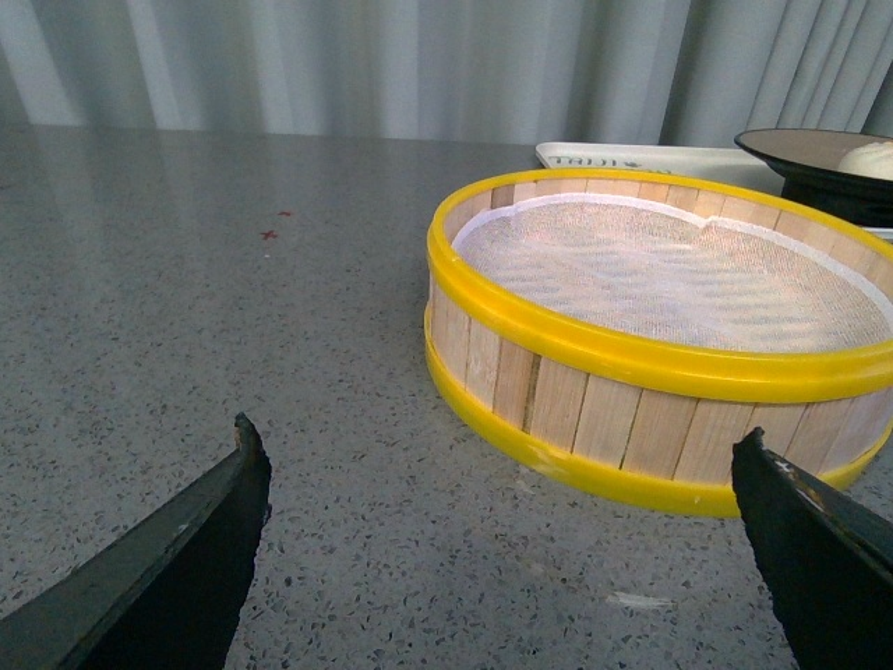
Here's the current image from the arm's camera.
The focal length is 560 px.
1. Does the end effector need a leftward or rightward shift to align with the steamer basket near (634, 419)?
right
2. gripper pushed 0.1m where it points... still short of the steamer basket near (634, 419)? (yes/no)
no
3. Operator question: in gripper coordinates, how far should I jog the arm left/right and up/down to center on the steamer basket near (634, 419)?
0.054m right and 0.045m down
